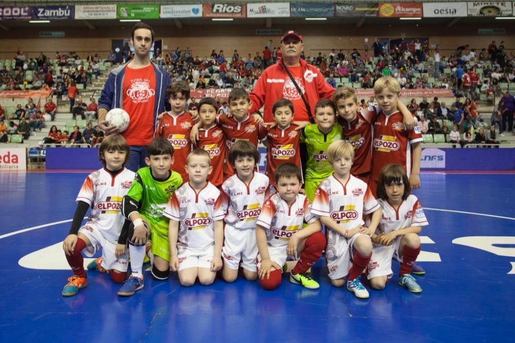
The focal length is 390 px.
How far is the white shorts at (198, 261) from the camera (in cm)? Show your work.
Endpoints: (178, 260), (213, 258)
Real size ≈ 32.4 cm
Size in the image = sqrt((213 - 178)^2 + (260 - 258)^2) = 35 px
Distance = focal length * real size / size in the image = 390 * 32.4 / 35 = 361.0 cm
